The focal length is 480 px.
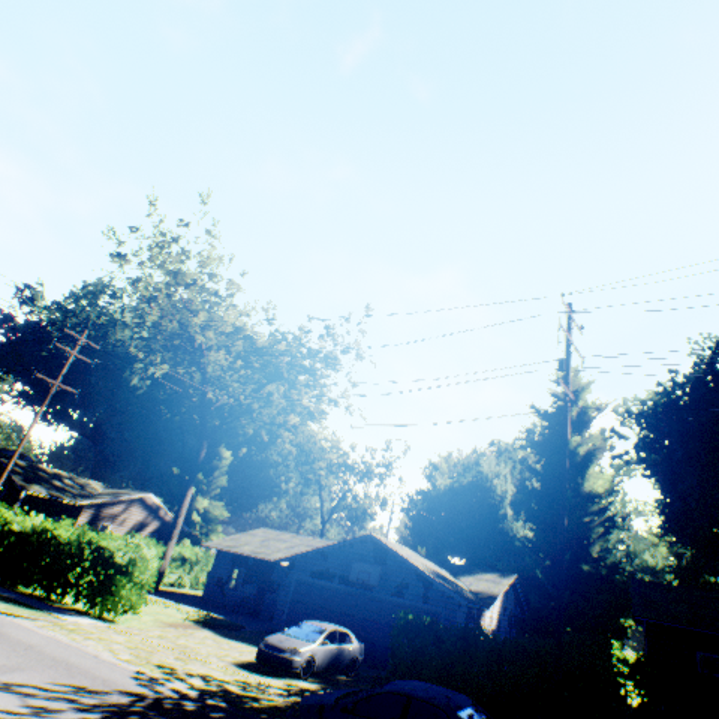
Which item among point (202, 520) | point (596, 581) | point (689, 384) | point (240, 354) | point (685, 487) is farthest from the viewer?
point (202, 520)

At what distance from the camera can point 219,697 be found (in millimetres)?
13218

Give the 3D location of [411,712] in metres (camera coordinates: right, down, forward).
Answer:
(1.06, 6.84, 9.62)

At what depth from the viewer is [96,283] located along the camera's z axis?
242ft

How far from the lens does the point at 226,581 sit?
35805 mm

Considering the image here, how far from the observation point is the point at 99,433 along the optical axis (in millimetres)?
70785

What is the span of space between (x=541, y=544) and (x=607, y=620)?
648 cm

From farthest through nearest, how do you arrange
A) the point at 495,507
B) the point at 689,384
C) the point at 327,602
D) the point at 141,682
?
the point at 495,507
the point at 689,384
the point at 327,602
the point at 141,682

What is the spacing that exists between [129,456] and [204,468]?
1325cm

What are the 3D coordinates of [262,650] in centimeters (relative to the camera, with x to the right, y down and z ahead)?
(-326, 1020, 1774)

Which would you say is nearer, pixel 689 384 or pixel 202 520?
pixel 689 384

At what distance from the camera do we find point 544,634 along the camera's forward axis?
35.2 m

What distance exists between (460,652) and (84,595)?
16416mm

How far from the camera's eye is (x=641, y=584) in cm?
2698

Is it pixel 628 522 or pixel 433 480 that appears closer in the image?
pixel 433 480

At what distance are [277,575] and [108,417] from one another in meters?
47.3

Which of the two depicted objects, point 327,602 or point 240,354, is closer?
point 327,602

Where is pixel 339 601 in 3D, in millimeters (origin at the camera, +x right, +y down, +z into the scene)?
(-902, 12782, 26255)

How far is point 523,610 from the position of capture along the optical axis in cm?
3520

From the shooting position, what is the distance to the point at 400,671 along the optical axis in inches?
567

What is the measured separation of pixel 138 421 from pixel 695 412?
6039 cm

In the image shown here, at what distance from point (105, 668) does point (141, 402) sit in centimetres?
5038

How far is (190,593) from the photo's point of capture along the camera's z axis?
3946 centimetres
